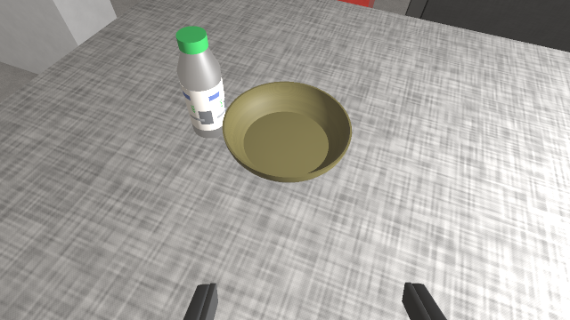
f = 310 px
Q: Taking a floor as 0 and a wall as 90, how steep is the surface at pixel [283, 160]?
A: 0 degrees
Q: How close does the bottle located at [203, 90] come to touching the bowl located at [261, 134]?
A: 0.6 cm
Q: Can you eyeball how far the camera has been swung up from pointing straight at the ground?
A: 36 degrees
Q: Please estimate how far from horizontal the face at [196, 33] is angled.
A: 0 degrees
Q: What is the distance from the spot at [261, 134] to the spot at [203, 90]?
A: 9.5 cm
